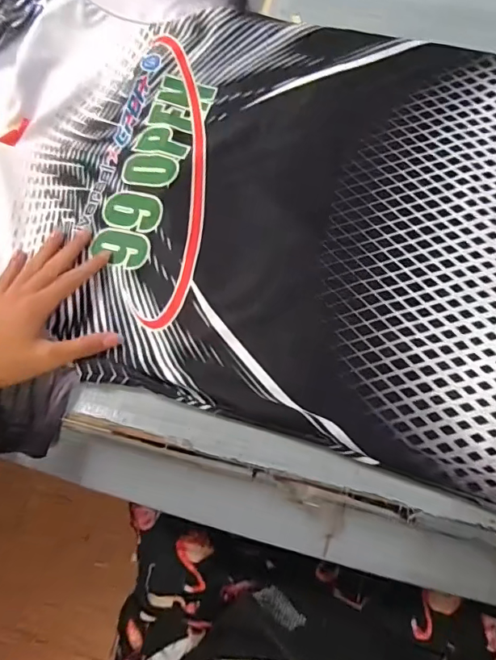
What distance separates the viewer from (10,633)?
3.755ft

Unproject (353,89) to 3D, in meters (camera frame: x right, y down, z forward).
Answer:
(0.120, -0.268, 0.487)

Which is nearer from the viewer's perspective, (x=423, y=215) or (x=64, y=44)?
(x=423, y=215)

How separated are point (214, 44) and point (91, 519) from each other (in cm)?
106.5

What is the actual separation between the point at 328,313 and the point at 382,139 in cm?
20.4

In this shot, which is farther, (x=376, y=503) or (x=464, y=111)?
(x=464, y=111)

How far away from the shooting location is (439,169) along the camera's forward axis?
451 millimetres

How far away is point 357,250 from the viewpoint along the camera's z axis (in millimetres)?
439

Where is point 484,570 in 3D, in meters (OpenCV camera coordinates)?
(0.199, 0.197, 0.381)

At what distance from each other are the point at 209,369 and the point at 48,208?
24.8cm

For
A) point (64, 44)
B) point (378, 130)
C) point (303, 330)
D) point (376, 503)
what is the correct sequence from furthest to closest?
point (64, 44)
point (378, 130)
point (303, 330)
point (376, 503)

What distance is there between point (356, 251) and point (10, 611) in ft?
3.860

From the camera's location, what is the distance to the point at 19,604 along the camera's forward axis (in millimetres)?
1158

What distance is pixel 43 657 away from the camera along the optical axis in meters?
1.133

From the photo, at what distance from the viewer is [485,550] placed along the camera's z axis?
36.9 centimetres

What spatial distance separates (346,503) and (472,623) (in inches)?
7.63

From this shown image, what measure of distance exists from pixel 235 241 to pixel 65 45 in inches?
12.88

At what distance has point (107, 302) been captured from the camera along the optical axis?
46.8 cm

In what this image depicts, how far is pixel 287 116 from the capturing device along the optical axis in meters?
0.491

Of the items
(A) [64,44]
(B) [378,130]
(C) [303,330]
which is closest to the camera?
(C) [303,330]

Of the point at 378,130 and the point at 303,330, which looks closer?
the point at 303,330

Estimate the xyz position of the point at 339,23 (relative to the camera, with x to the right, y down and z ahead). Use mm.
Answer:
(123, -400, 569)

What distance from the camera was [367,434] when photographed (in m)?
0.384
